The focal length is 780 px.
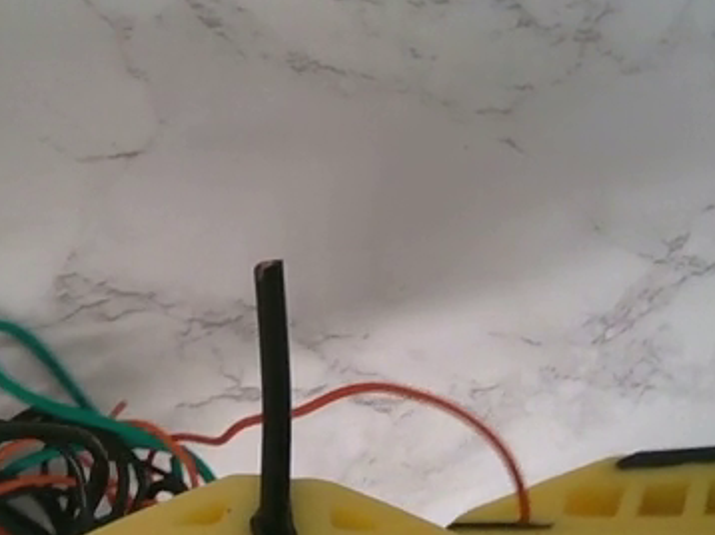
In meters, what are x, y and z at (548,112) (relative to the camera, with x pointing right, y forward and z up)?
(0.068, 0.292, 0.056)

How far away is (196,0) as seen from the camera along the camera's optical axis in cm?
21.5

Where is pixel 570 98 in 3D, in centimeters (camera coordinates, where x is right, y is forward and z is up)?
(7.8, 29.8, 6.2)

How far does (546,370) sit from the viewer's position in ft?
0.949

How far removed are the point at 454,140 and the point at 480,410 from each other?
3.61 inches

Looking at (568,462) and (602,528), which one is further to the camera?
(568,462)

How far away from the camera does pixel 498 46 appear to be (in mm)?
278

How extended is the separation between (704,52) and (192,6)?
0.762ft

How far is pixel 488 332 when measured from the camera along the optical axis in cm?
27.3

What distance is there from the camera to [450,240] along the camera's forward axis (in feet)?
0.868

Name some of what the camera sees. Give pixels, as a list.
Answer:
- black strand (272, 384)

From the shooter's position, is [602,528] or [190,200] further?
[190,200]

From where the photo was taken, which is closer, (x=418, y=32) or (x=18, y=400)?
(x=18, y=400)

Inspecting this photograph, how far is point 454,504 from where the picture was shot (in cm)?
26.4

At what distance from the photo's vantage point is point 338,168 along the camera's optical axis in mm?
240

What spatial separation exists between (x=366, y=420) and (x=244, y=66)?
11.3cm

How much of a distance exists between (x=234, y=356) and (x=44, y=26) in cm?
10.1

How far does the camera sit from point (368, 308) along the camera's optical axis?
24.6 cm
